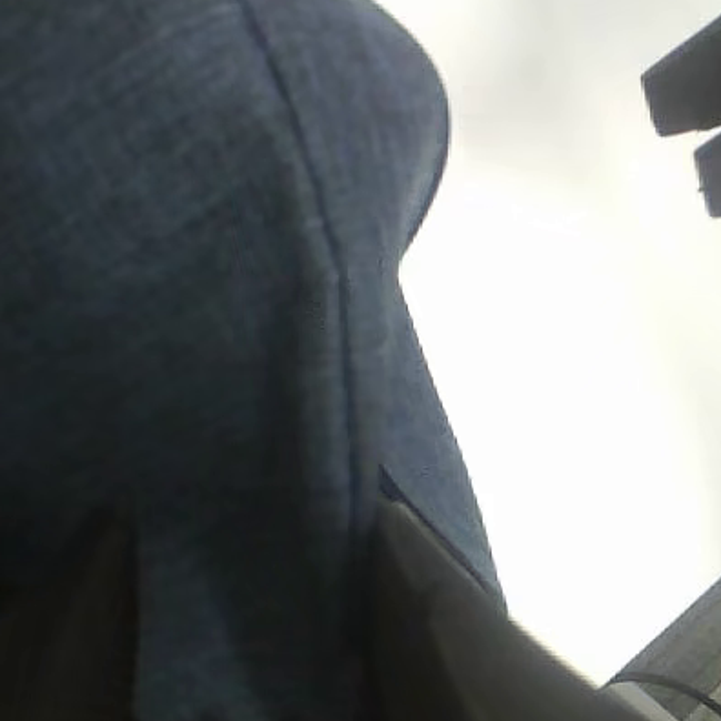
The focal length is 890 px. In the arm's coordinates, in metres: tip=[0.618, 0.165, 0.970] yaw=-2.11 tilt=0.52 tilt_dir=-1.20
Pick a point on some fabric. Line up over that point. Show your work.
Fabric: at (35, 217)
Going straight down, the gripper lands at: (251, 597)
Offset right in the image ≈ -0.028 m
Offset up in the image ≈ 0.049 m
Image right, in the arm's axes = (cos(yaw), sin(yaw)) = (cos(-2.11), sin(-2.11)) = (-0.513, -0.858)
Image up, in the arm's axes = (-sin(yaw), cos(yaw)) = (0.858, -0.513)
Move = offset right · image right + offset up · image up = -0.028 · (-0.513, -0.858) + 0.049 · (0.858, -0.513) = (0.056, -0.001) m
Goal = tip + move = (0.618, 0.165) + (0.056, -0.001) = (0.674, 0.164) m
Distance to move = √(0.056² + (-0.001)²) = 0.056 m
Lined up before the move (within 0.02 m)? 0.056 ≥ 0.02, so no
